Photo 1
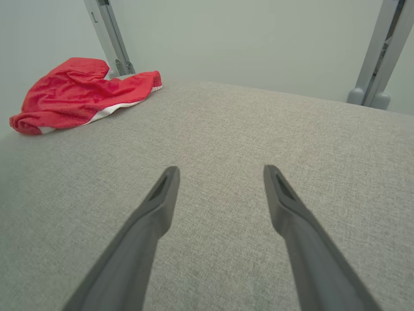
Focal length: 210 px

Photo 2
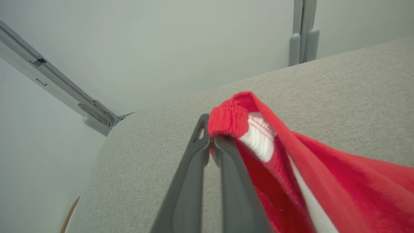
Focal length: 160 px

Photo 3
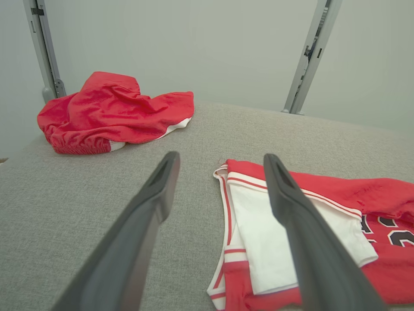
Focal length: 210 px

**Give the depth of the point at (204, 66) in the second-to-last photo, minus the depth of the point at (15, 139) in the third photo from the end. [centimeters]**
31.1 centimetres

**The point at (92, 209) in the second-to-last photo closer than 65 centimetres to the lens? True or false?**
true

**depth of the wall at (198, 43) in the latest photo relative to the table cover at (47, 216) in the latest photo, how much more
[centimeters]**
54.7 centimetres

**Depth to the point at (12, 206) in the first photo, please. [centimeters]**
25.7 centimetres

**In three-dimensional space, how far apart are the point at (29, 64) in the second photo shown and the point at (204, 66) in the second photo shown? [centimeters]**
66.2 centimetres

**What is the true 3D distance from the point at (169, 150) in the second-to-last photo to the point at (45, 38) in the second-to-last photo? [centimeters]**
69.1 centimetres

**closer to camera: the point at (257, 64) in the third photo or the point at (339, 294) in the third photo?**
the point at (339, 294) in the third photo

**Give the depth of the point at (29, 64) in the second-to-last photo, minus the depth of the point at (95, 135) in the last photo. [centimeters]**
26.1 centimetres

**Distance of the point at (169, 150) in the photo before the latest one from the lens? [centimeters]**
27.9 centimetres

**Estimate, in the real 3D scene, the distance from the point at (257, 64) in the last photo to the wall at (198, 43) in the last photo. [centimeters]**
24.1 centimetres

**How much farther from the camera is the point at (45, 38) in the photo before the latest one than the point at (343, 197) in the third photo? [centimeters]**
30.0 centimetres

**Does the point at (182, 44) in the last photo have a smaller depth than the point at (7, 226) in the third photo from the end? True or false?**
false

